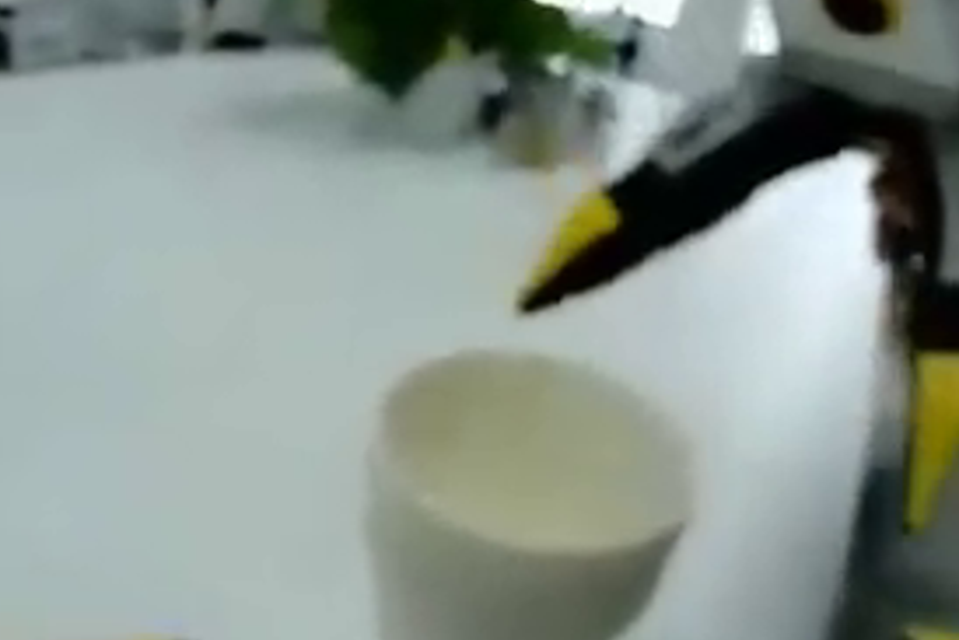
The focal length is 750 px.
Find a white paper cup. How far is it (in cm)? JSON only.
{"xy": [530, 477], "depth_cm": 17.8}
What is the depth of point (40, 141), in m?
0.627
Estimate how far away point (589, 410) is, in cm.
18.4
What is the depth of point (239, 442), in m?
0.309
